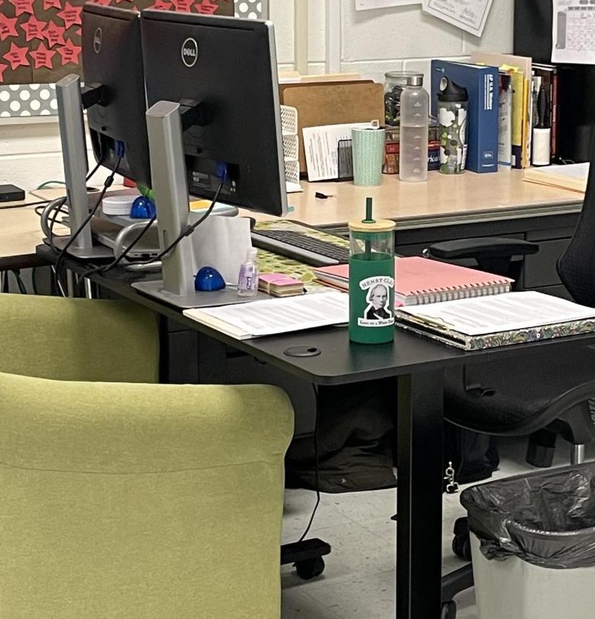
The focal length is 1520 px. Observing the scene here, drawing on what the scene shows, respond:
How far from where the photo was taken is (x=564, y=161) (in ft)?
14.6

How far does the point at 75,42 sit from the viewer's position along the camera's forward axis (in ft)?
13.2

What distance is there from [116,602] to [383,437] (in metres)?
0.81

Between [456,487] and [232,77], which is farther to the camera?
[456,487]

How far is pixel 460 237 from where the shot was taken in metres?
3.77

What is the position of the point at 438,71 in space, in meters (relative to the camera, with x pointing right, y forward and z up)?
(0.41, 4.38, 0.69)

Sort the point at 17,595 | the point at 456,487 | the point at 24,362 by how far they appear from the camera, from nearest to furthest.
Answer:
the point at 17,595
the point at 24,362
the point at 456,487

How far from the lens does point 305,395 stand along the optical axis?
3.86m

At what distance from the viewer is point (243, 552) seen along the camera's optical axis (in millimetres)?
2554

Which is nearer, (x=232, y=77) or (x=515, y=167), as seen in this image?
(x=232, y=77)

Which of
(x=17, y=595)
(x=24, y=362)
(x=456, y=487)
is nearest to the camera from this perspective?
(x=17, y=595)

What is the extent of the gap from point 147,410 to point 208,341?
4.18 feet

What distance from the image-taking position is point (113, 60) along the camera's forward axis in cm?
313

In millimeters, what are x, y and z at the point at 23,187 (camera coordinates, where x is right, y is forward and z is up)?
(-715, 4043, 318)

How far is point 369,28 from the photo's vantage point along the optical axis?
4436 mm

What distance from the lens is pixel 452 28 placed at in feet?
15.0

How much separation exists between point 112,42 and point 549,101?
169 cm

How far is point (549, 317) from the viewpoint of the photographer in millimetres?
2588

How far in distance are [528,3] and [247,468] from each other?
252cm

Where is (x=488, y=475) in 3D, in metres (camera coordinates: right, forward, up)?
(0.52, 4.10, -0.45)

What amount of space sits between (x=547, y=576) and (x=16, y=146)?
7.13 feet

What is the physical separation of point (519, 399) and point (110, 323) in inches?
32.9

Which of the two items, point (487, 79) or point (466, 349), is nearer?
point (466, 349)
